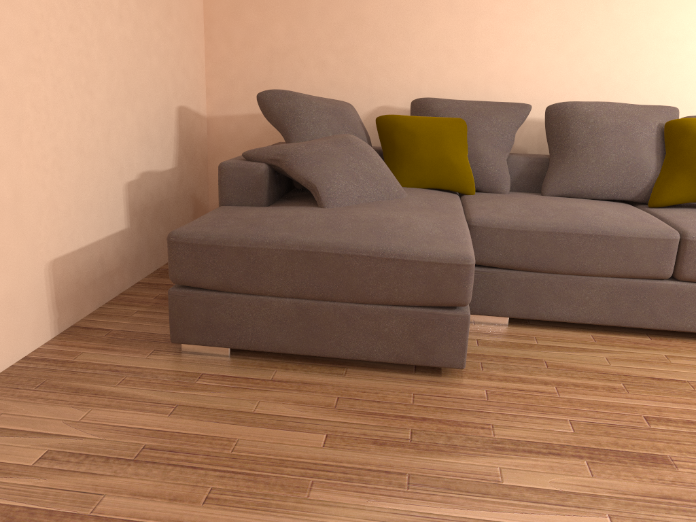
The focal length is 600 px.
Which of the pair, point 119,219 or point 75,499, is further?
point 119,219

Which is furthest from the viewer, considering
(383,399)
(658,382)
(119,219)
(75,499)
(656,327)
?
(119,219)

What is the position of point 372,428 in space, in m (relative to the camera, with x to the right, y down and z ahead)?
(0.08, 0.59, 2.11)

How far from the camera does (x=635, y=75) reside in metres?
3.98

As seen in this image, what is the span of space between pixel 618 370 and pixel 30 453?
2302 mm

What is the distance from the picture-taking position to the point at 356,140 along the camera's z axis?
324 cm

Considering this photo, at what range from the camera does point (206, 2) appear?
422 cm

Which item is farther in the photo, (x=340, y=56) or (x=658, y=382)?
(x=340, y=56)

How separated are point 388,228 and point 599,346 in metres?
1.21

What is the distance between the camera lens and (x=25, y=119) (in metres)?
2.45

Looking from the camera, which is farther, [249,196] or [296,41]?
[296,41]

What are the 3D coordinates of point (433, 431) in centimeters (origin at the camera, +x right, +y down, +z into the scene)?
(30, 60, 211)

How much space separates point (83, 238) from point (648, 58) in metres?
3.61

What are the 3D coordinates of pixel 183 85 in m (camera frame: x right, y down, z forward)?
(-1.09, -1.16, 3.98)

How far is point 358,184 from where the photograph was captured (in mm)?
3008

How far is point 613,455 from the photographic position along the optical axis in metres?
2.01

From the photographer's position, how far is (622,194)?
3481mm

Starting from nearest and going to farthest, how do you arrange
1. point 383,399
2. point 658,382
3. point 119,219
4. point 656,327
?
point 383,399 → point 658,382 → point 656,327 → point 119,219

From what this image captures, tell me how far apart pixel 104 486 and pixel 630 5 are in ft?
13.2

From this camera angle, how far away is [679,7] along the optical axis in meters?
3.84

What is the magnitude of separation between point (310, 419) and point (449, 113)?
235cm

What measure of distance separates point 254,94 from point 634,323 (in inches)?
115

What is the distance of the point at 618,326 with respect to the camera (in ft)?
10.2
